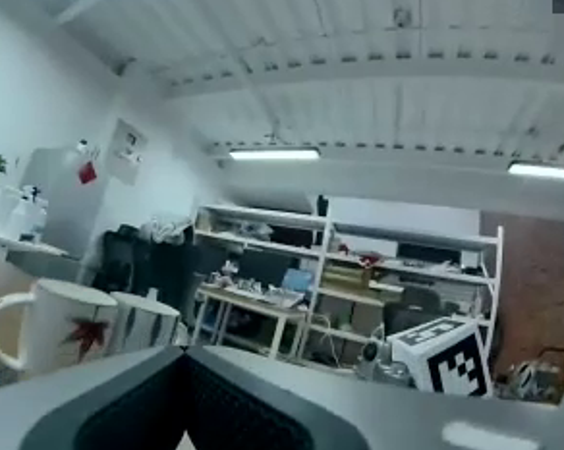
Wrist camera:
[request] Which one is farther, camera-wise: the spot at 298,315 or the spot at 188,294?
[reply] That's the spot at 298,315.
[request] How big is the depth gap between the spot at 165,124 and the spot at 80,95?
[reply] 103 cm.
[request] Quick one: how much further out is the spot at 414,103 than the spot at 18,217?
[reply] It's 197 cm farther away.
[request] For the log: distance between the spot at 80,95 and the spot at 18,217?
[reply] It comes to 194 cm.
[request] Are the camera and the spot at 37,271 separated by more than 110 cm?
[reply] yes
